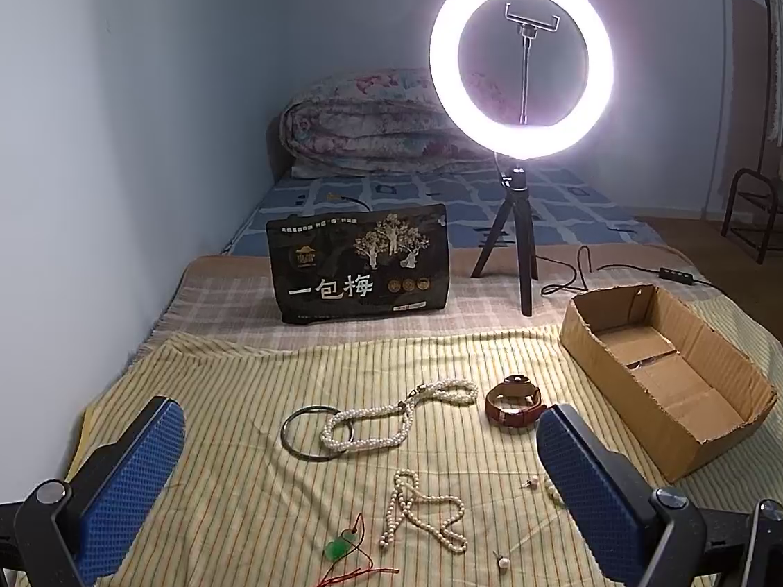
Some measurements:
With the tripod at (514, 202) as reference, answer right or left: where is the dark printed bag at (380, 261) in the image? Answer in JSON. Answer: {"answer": "left"}
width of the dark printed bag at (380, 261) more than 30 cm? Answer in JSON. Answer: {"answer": false}
